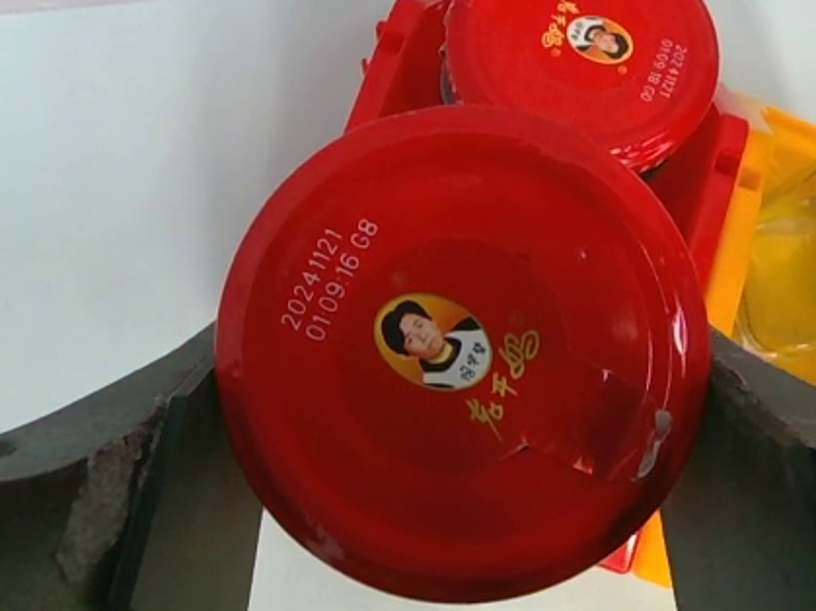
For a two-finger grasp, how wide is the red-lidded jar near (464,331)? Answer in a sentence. The red-lidded jar near (464,331) measures 0.06 metres across.
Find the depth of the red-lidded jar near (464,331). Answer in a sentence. The red-lidded jar near (464,331) appears at a camera distance of 0.10 metres.
